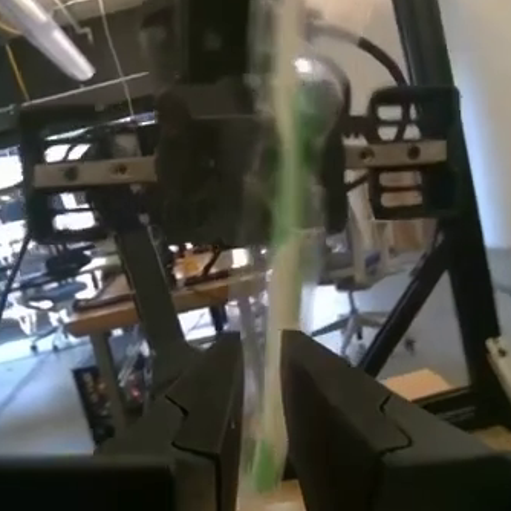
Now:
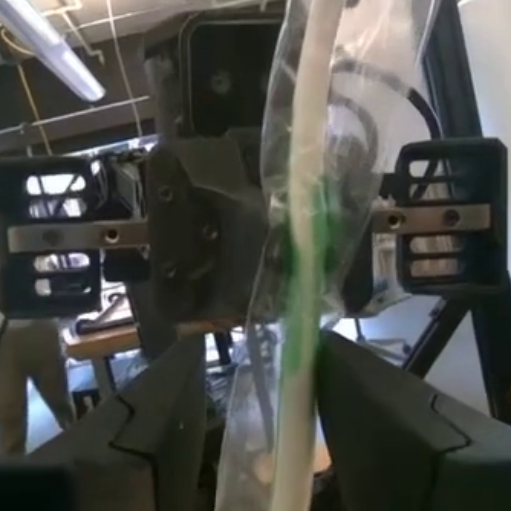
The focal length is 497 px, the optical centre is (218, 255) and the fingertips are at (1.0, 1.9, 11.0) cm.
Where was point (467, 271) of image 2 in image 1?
[427, 200]
